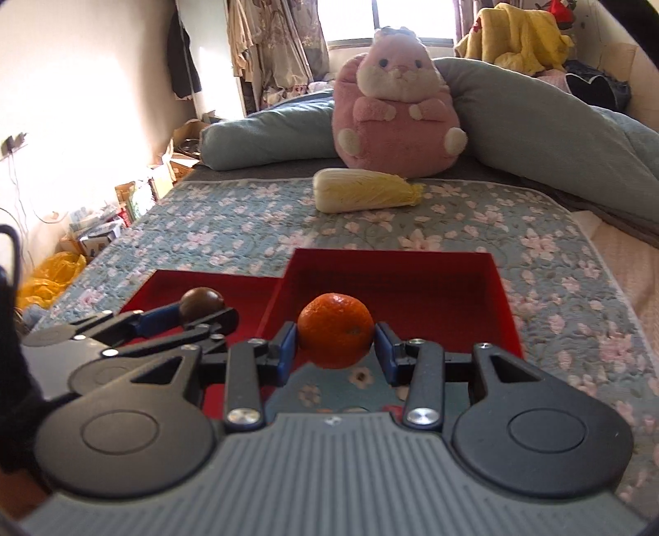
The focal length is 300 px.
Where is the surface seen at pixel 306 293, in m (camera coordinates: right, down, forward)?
(-0.035, 0.050, 0.380)

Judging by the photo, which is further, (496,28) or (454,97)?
(496,28)

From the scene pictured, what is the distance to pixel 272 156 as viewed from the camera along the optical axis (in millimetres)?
810

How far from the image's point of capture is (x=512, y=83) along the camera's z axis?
57.0 centimetres

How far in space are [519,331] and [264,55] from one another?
8.165 feet

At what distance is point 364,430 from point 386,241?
433mm

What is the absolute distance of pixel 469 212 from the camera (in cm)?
51.7

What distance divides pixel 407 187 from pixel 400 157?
0.402 feet

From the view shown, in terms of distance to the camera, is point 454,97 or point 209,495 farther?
point 454,97

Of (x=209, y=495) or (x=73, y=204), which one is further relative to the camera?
(x=73, y=204)

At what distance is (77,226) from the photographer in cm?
102.0

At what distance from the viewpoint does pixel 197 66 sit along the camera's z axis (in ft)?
6.203

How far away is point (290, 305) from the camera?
0.344 metres

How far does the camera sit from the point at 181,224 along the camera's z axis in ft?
1.978

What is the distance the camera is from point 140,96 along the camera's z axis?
5.093ft

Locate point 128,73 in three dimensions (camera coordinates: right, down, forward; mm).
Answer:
(-1343, -1174, 1397)

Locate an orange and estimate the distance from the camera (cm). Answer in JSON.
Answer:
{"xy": [335, 330], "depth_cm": 12.5}

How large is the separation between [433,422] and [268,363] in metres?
0.057
